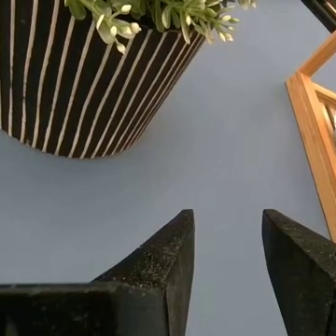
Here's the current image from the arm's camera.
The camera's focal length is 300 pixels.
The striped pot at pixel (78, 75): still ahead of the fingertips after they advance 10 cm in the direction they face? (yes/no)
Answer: no
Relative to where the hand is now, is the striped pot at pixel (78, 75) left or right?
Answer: left
